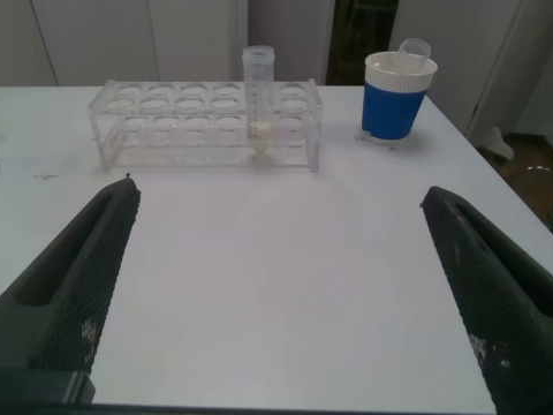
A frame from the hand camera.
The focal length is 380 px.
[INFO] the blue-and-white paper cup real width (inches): 2.5
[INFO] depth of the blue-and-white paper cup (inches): 16.0
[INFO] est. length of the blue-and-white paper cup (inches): 3.9
